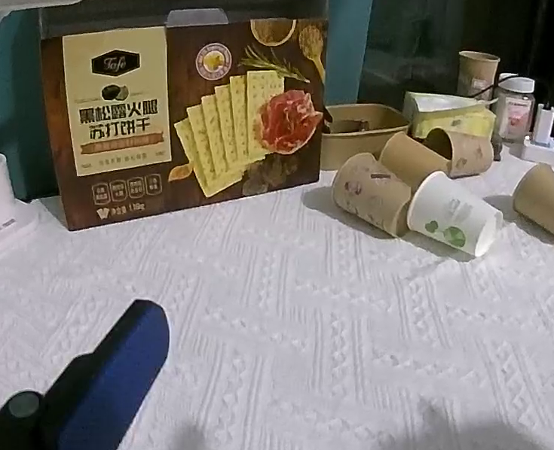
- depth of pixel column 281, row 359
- around 35.4 cm
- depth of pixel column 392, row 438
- around 28.6 cm
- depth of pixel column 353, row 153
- around 62.8 cm
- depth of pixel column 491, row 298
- around 40.3 cm
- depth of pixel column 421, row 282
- around 43.2 cm
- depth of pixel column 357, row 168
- around 50.2 cm
